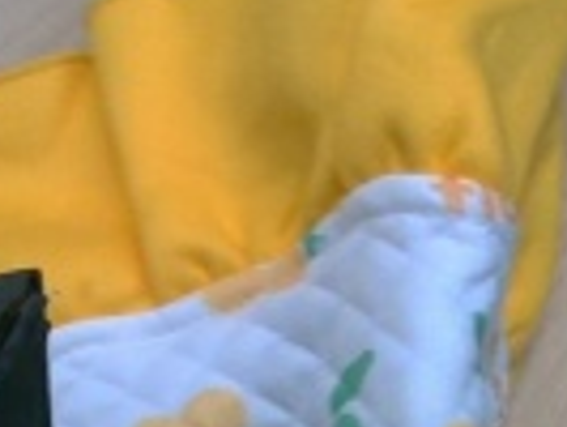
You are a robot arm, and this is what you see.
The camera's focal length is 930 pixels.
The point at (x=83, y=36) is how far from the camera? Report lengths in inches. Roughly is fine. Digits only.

10

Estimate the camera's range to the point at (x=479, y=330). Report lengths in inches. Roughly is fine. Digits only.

5

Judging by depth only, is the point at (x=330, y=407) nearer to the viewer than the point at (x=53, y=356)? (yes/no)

yes

